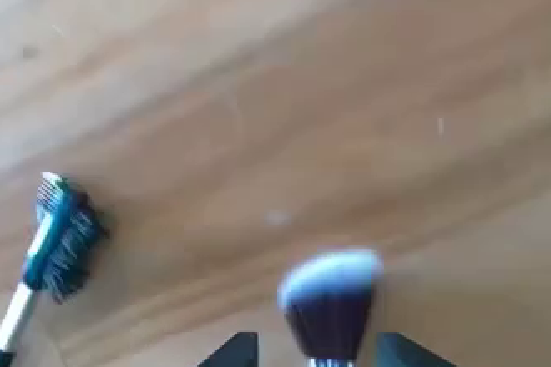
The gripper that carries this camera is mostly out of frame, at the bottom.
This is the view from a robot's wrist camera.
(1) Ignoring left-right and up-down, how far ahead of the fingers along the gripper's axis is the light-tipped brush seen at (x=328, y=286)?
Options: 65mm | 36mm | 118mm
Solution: 36mm
